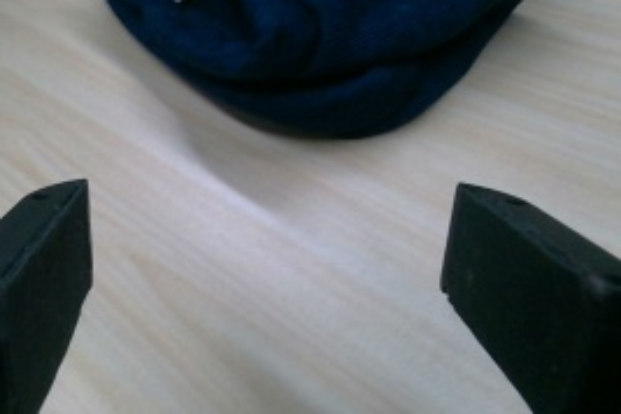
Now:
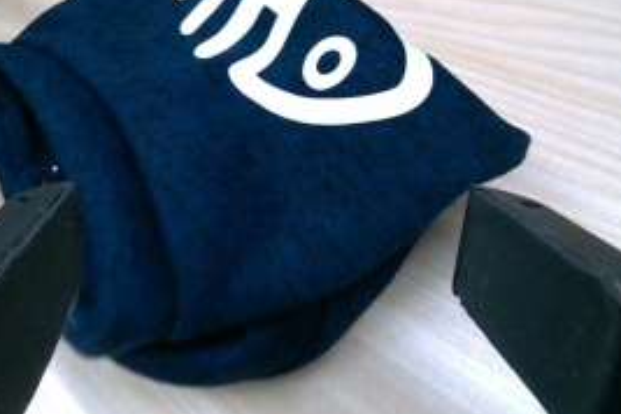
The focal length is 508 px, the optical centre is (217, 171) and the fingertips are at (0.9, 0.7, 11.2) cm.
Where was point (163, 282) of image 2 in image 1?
[309, 13]
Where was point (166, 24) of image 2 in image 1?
out of view
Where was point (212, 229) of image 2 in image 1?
out of view
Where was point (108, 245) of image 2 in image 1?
out of view
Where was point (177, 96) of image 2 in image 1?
out of view
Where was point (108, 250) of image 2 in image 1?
out of view
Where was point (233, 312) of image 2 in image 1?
[362, 46]
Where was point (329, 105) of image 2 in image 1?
out of view
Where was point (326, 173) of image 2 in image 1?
out of view
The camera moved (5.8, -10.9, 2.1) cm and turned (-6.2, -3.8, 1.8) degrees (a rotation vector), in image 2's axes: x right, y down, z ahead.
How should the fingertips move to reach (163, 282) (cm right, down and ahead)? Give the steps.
Same point in image 1: (309, 13)
Lens distortion: small
Without the rotation = (309, 13) rotated by (6.2, 3.8, -1.8) degrees = (343, -56)
Shift in y = -56 - 282 = -338 px
Pixels from centre = -56 - 171 = -227 px
Depth = (focal length * move down - pixels from centre * move ahead) / shift = (508 * (-10.9) - (-227) * 2.1) / (-338) = (-5537.2 - (-476.7)) / (-338) = -5060.5 / (-338) = 15.0 cm
Right of the camera = (x - centre x) * depth / focal length = (163 - 217) * 15.0 / 508 = -1.6 cm
Down from the camera = (y - centre y) * depth / focal length = (282 - 171) * 15.0 / 508 = 3.3 cm
Offset = (right, down, depth) - fingertips = (-1.6, 3.3, 15.0) - (0.9, 0.7, 11.2) = (-2.5, 2.6, 3.8) cm
If I closed now, would that point be between the fingertips? no
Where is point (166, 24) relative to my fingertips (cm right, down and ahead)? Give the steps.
Same point in image 1: out of view, so can't triangulate
Estimated depth ≈ 22.0 cm
Right of the camera = (x - centre x) * depth / focal length = (166 - 217) * 22.0 / 508 = -2.2 cm
Down from the camera = (y - centre y) * depth / focal length = (24 - 171) * 22.0 / 508 = -6.4 cm
Offset = (right, down, depth) - fingertips = (-2.2, -6.4, 22.0) - (0.9, 0.7, 11.2) = (-3.1, -7.1, 10.8) cm
If I closed now, would that point be between the fingertips? no
